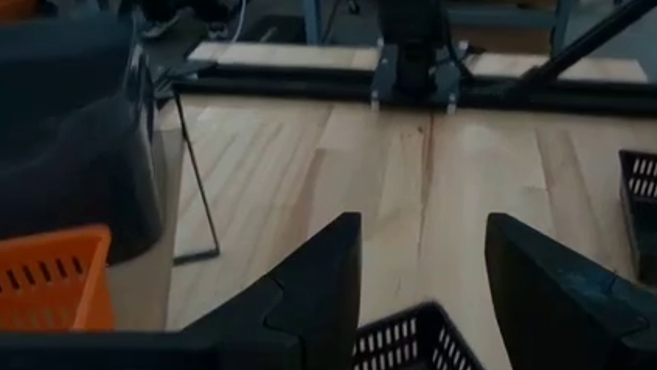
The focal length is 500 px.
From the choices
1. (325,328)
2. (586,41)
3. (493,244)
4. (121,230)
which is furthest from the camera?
(586,41)

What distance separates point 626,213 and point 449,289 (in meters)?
0.201

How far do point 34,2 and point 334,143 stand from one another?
3.608 metres

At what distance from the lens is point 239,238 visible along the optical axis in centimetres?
53.4

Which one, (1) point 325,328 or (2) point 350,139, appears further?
(2) point 350,139

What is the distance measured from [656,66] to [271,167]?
2.439m

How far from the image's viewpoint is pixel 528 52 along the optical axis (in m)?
2.338

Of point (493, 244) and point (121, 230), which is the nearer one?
point (493, 244)

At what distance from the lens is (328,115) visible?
2.327 ft

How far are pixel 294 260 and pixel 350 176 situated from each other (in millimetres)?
518

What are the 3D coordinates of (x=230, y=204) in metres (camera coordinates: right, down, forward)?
(-0.107, 0.021, 0.577)

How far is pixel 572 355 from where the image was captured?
0.068 m

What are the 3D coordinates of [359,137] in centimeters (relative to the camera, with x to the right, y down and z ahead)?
(4.2, -6.3, 66.2)

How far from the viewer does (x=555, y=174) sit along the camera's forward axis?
0.570m

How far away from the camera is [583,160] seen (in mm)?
586

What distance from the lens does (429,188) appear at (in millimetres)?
572

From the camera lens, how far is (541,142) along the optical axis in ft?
2.038
